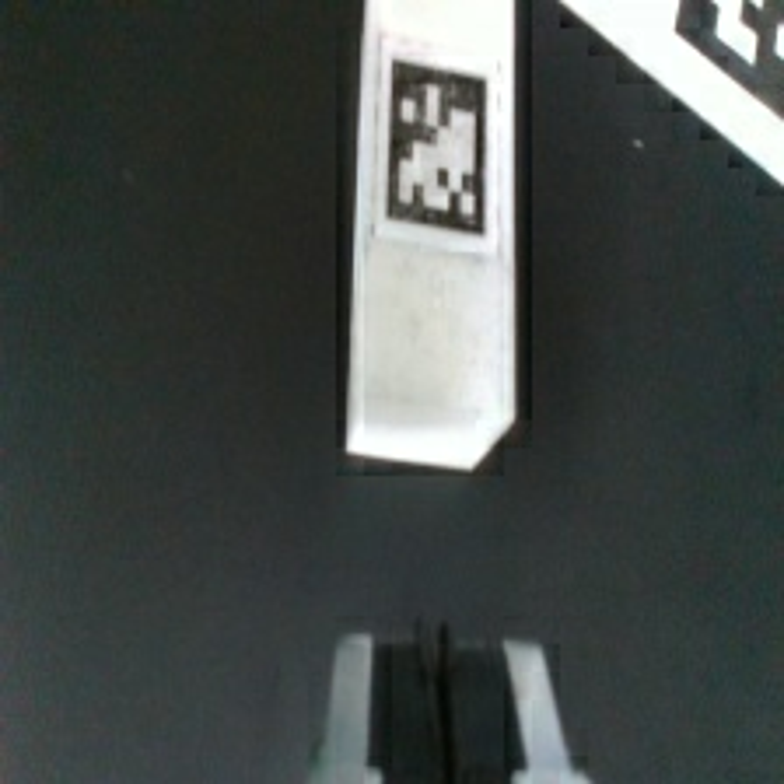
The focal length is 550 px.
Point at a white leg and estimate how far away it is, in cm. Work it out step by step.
Location: (439, 281)
Edges: (356, 230), (514, 235)
Size in the image = sqrt((514 - 356)^2 + (235 - 230)^2) = 158 px
Physical size: about 3.1 cm
Depth = focal length * physical size / size in the image = 550 * 3.1 / 158 = 10.8 cm
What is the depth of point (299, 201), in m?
0.136
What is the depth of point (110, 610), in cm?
11.7
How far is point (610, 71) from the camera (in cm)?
15.4
